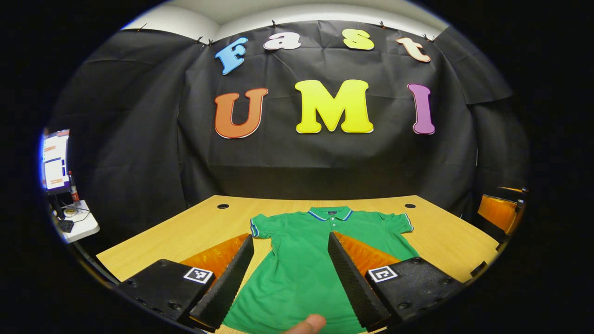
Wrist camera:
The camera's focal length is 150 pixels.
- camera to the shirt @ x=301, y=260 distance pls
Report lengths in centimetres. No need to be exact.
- 27 centimetres.
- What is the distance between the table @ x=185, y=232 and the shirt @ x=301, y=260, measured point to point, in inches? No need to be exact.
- 14 inches.
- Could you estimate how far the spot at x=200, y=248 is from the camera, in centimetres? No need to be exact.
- 26 centimetres.
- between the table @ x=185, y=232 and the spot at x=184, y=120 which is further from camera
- The spot at x=184, y=120.
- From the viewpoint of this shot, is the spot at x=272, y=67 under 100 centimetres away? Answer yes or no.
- Yes.
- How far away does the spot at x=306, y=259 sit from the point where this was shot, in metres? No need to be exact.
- 0.27 metres.
